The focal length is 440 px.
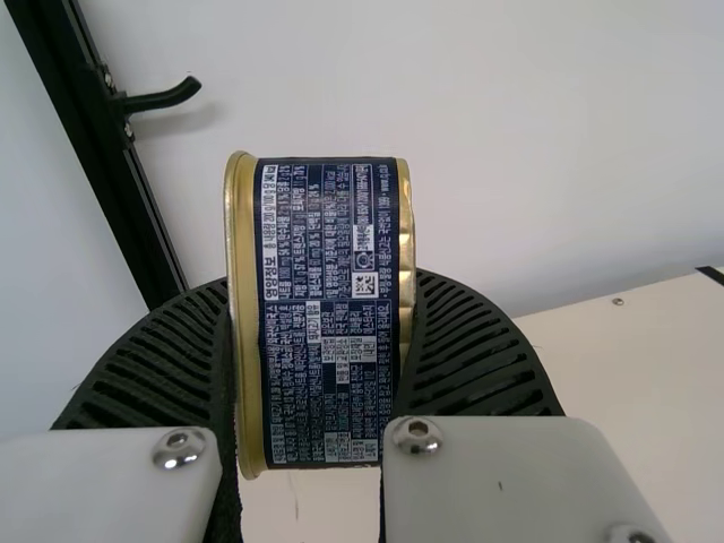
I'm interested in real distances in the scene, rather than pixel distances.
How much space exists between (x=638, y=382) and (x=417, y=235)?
32.1 cm

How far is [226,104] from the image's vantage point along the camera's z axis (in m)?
0.452

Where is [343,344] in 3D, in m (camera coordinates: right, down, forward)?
(-0.005, 0.019, 0.108)

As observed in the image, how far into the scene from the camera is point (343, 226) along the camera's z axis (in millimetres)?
105

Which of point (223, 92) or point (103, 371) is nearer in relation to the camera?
point (103, 371)

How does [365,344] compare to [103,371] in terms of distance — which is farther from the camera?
[365,344]

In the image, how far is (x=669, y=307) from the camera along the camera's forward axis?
61.6 centimetres

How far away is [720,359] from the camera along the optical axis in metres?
0.535

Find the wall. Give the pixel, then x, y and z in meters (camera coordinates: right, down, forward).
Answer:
(508, 135), at (0.180, -0.159, 0.542)

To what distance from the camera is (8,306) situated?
49.0 cm

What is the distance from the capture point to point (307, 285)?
10.6 cm

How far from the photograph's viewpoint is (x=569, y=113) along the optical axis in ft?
1.767

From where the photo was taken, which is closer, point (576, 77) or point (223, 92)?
point (223, 92)

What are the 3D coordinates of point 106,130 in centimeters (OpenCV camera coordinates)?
(-23.1, -12.1, 39.6)

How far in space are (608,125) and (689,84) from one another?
4.35 inches

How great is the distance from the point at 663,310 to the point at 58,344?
0.794 m

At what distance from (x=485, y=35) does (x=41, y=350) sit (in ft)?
2.067

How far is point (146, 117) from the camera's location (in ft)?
1.444
